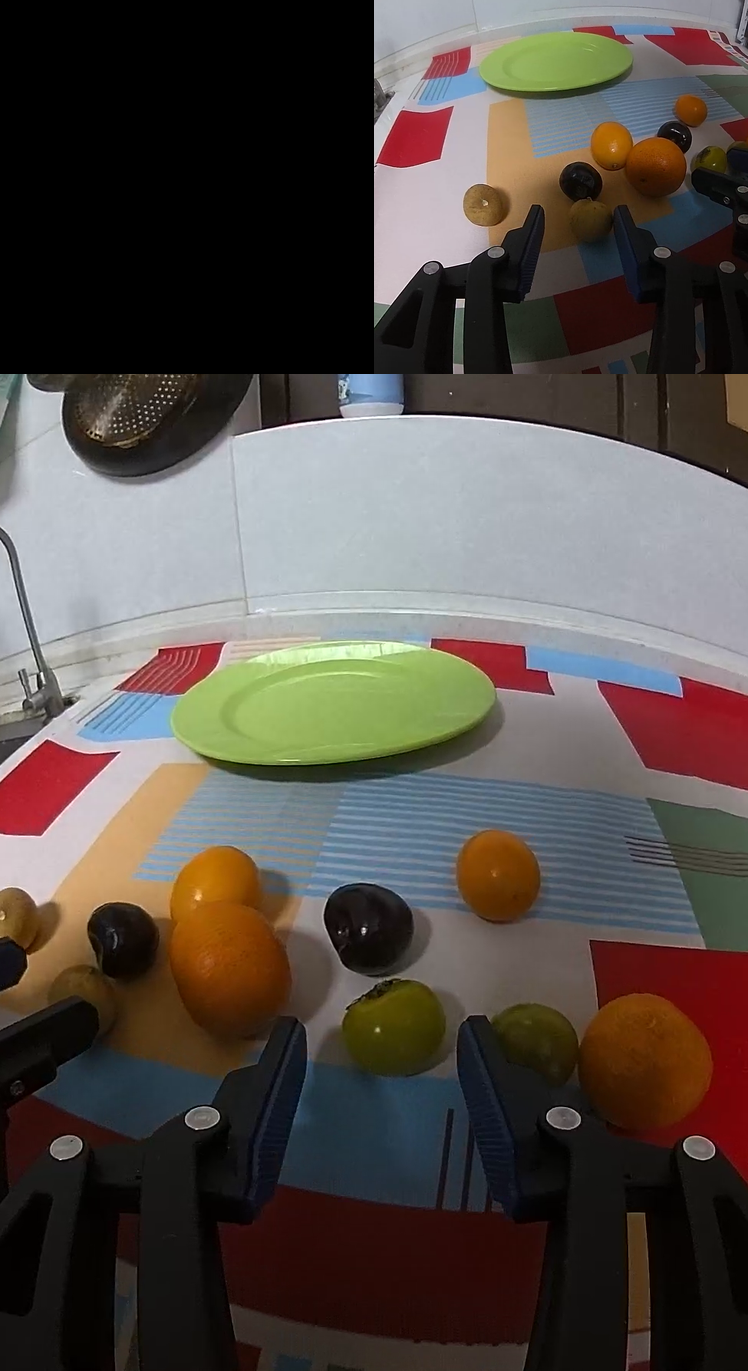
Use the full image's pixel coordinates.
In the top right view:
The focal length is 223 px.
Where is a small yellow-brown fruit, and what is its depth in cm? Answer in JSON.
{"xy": [590, 224], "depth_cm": 12.0}
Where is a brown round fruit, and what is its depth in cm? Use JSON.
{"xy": [483, 204], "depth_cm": 12.6}
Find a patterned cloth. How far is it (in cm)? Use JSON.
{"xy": [422, 143], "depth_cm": 19.6}
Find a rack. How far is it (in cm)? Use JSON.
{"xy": [742, 21], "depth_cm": 43.5}
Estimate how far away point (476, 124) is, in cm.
21.6
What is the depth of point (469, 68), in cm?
32.6
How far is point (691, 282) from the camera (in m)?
0.06
